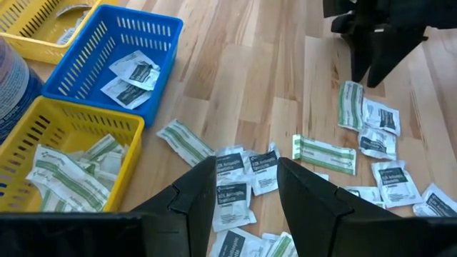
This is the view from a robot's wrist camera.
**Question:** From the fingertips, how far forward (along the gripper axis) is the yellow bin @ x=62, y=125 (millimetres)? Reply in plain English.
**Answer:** In the gripper's forward direction, the gap from the tips to the yellow bin @ x=62, y=125 measures 151 mm.

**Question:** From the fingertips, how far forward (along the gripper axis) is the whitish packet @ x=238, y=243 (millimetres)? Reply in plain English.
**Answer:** In the gripper's forward direction, the gap from the tips to the whitish packet @ x=238, y=243 measures 89 mm.

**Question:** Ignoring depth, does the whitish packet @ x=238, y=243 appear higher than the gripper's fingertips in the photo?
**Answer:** No.

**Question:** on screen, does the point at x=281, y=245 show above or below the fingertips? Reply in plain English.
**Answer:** In the picture, the point at x=281, y=245 is below the fingertips.

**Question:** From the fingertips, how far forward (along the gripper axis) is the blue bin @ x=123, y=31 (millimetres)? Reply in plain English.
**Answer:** In the gripper's forward direction, the gap from the tips to the blue bin @ x=123, y=31 measures 258 mm.

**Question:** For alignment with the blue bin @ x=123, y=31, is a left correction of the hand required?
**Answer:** yes

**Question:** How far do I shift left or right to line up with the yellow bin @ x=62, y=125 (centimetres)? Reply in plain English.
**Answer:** To line the gripper up with the yellow bin @ x=62, y=125, it needs to move 20.2 cm left.

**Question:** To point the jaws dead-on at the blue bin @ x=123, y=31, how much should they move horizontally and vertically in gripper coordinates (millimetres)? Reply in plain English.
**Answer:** The in-plane displacement from the gripper axis to the blue bin @ x=123, y=31 amounts to 163 mm left and 77 mm up.

